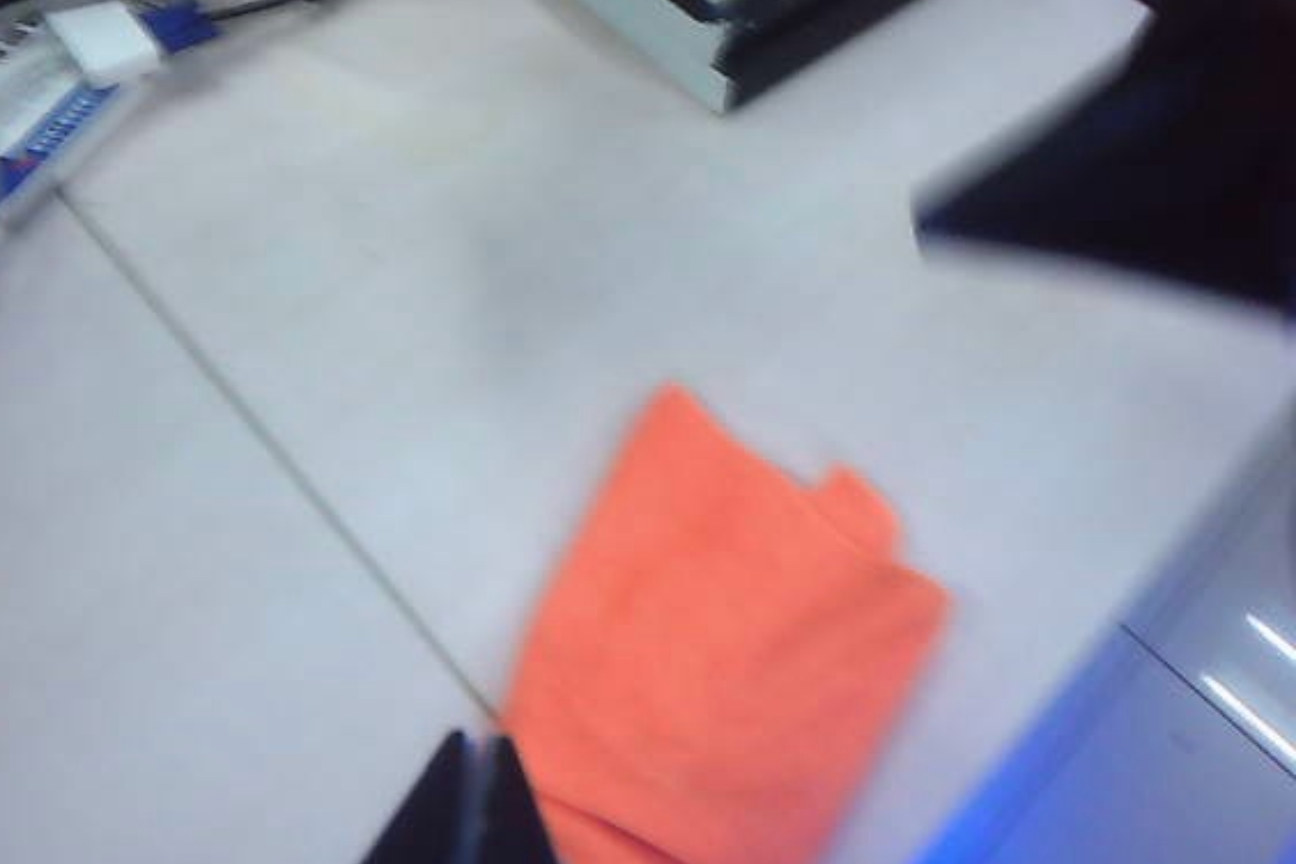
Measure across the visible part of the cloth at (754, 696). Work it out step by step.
Actual size ≈ 14.6 cm
Endpoints: (551, 588), (872, 759)
Size in the image = sqrt((872 - 551)^2 + (759 - 588)^2) = 364 px
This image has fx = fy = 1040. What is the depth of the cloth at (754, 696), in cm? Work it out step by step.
Distance from the camera = focal length * actual size / size in the image = 1040 * 14.6 / 364 = 41.7 cm
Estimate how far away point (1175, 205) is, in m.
0.226
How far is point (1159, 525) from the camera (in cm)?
49.5
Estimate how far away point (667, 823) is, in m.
0.397
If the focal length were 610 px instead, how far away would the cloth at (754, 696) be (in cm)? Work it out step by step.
Distance from the camera = focal length * actual size / size in the image = 610 * 14.6 / 364 = 24.5 cm
